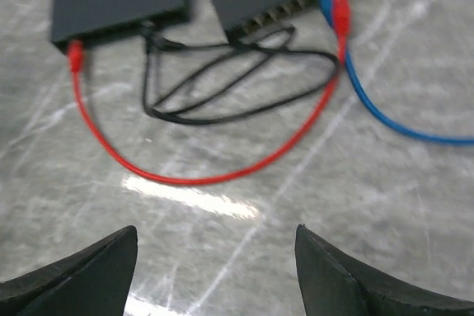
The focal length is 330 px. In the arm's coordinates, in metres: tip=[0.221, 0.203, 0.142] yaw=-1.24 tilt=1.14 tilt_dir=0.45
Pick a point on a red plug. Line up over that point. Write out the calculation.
Red plug: at (75, 50)
Going straight down, the gripper lands at: (259, 255)
Gap right in the image ≈ -0.194 m
Gap up in the image ≈ 0.220 m
Image right, in the arm's axes = (cos(yaw), sin(yaw)) = (cos(-1.24), sin(-1.24)) = (0.325, -0.946)
Image up, in the arm's axes = (-sin(yaw), cos(yaw)) = (0.946, 0.325)
Move = gap right × image right + gap up × image up = -0.194 × (0.325, -0.946) + 0.220 × (0.946, 0.325) = (0.145, 0.255) m
New position = tip + move = (0.221, 0.203) + (0.145, 0.255) = (0.366, 0.458) m
Length of the move = √(0.145² + 0.255²) = 0.293 m
Lined up before the move (within 0.02 m)? 0.293 ≥ 0.02, so no
